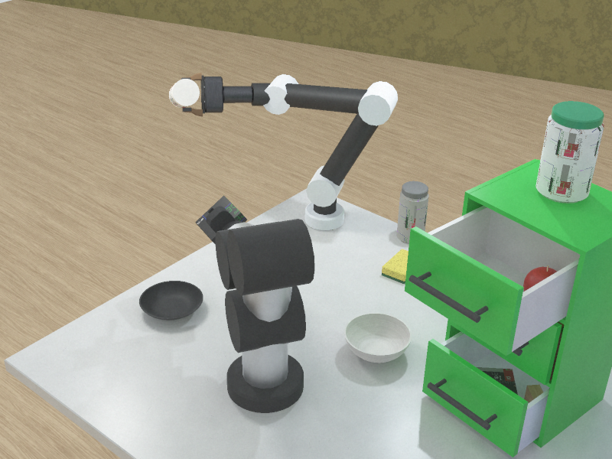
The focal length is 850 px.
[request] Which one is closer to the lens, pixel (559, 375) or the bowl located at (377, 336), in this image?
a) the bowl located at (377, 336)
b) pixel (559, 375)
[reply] b
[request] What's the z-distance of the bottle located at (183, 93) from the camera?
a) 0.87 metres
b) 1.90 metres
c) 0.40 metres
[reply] b
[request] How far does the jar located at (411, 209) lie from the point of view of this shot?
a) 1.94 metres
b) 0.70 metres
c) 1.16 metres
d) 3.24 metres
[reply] a
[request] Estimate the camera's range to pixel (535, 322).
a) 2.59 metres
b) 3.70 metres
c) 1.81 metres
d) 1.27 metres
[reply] d
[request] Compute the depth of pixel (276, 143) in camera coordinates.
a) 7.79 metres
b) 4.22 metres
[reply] b
